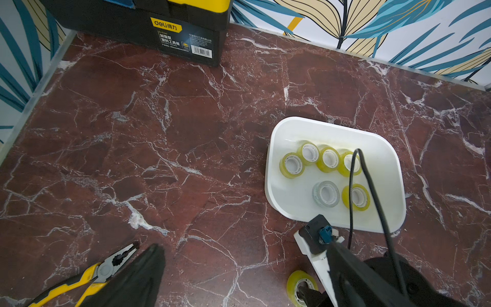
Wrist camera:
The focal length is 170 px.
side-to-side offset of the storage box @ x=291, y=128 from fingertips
right by 8.8 cm
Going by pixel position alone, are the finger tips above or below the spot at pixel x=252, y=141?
below
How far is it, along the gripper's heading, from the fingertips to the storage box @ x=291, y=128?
24.7 cm
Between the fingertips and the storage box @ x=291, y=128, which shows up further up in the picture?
the storage box @ x=291, y=128
